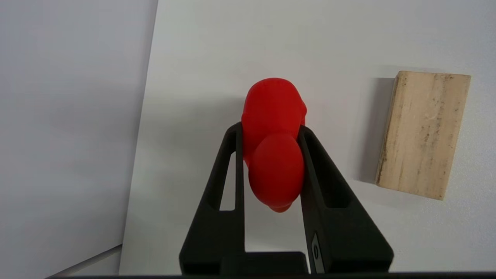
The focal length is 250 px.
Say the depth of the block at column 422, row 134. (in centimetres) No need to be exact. 12
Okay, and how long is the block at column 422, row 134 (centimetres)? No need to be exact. 6
